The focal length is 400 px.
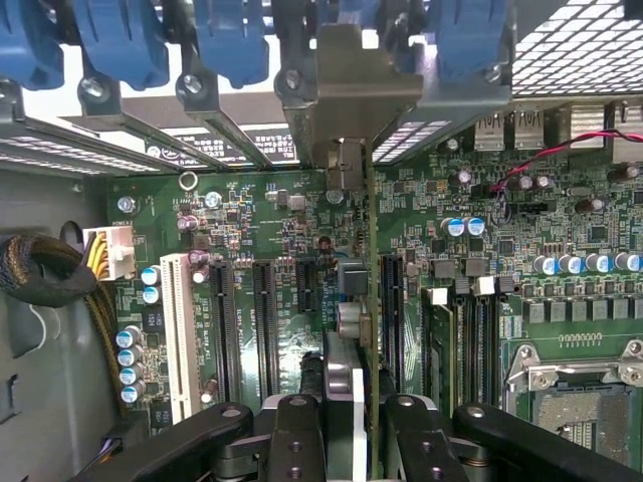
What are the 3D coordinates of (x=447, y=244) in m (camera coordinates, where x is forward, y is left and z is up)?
(0.193, -0.062, 0.001)

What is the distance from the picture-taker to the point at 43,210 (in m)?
0.156

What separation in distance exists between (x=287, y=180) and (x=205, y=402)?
114mm

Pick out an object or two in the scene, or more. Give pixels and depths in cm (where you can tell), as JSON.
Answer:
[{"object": "blue clips", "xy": [120, 41], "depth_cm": 6.7}, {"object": "white connector", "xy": [114, 251], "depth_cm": 17.1}, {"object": "green motherboard", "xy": [250, 220], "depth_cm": 19.0}, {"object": "gpu", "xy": [374, 301]}]

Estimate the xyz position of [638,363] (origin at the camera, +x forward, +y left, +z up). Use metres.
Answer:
(0.195, -0.159, -0.059)

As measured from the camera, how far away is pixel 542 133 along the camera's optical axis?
0.174 metres

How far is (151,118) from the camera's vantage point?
0.093m

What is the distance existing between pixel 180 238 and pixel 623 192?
0.217 meters

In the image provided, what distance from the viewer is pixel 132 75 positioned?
0.072 meters

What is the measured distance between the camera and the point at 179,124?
0.099 meters

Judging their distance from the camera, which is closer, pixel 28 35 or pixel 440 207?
pixel 28 35

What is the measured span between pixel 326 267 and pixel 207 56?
0.132m

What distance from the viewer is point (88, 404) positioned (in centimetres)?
17.9

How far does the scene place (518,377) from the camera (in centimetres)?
19.7

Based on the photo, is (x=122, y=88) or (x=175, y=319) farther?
(x=175, y=319)

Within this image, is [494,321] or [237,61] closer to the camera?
[237,61]

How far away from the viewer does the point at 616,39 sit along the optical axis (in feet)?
0.332

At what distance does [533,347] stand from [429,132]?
14.2 centimetres
